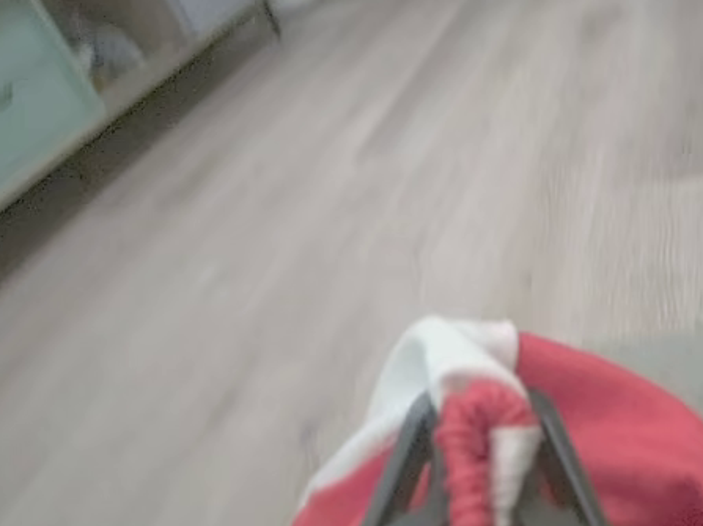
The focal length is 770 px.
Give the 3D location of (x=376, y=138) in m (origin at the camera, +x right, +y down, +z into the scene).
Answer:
(0.058, -0.259, 1.670)

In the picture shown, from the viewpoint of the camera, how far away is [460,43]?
6.532ft

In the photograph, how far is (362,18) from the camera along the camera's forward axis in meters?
2.607

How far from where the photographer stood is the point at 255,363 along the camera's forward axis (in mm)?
1127

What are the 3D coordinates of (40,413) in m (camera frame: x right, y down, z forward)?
(-0.480, 0.239, 1.266)

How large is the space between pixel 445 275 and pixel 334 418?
0.948 ft

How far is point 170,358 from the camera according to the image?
1.238 meters

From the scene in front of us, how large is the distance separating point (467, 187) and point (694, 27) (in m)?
0.621

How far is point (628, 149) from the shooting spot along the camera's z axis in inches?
47.02

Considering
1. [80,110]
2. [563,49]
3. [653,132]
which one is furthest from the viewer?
[80,110]

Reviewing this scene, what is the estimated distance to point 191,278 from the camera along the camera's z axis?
1.457 metres

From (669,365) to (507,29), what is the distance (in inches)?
71.28

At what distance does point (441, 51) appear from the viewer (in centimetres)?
200.7

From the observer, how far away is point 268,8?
2852 millimetres

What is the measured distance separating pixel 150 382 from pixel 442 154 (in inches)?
26.11

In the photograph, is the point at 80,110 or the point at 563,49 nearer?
the point at 563,49

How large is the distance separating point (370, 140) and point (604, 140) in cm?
56.0

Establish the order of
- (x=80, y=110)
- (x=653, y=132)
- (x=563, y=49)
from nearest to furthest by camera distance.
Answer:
(x=653, y=132), (x=563, y=49), (x=80, y=110)

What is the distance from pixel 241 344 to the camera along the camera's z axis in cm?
119.2

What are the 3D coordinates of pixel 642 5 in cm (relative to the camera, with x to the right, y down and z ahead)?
(65.4, -58.4, 171.6)

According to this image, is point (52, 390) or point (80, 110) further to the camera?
point (80, 110)

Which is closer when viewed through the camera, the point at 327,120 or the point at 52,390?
the point at 52,390

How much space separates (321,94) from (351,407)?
128.3cm
